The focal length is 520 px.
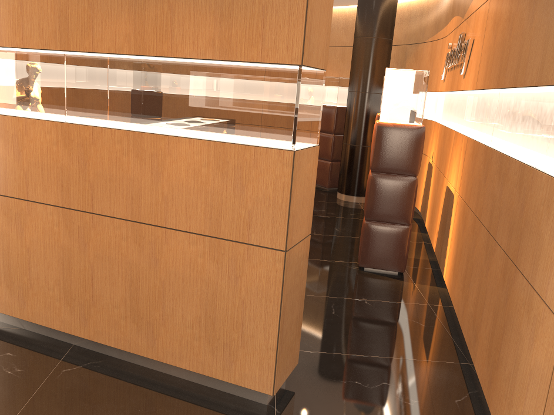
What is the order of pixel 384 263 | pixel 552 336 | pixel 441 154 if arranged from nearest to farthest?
pixel 552 336 < pixel 384 263 < pixel 441 154

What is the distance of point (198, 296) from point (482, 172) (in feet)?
7.44

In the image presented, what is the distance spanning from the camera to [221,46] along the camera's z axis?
2582 mm

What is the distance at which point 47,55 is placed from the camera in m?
2.99

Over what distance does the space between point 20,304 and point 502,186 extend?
10.5 ft

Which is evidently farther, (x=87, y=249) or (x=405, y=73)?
(x=405, y=73)

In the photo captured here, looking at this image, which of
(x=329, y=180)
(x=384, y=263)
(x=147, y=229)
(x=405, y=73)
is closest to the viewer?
(x=147, y=229)

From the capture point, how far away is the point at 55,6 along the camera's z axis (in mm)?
2905

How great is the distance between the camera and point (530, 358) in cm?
233

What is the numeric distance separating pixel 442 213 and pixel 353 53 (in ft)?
12.3

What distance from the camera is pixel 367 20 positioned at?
26.2 ft

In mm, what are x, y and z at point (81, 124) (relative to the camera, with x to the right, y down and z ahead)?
(-1125, -478, 2992)

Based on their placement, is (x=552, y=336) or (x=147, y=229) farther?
(x=147, y=229)

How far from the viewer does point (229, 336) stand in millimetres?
2876

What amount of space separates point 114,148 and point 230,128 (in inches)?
29.1

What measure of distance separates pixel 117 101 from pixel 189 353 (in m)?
1.48

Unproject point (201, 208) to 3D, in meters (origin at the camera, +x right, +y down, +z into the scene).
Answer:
(-0.41, 0.01, 2.79)

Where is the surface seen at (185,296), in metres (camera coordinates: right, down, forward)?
(-0.52, 0.50, 2.94)

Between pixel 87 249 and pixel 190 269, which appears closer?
pixel 190 269

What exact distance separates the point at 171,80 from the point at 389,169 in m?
2.85

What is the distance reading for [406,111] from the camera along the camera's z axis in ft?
16.2

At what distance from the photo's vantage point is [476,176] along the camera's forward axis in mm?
4005

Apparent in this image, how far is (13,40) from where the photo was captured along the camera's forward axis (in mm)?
3059
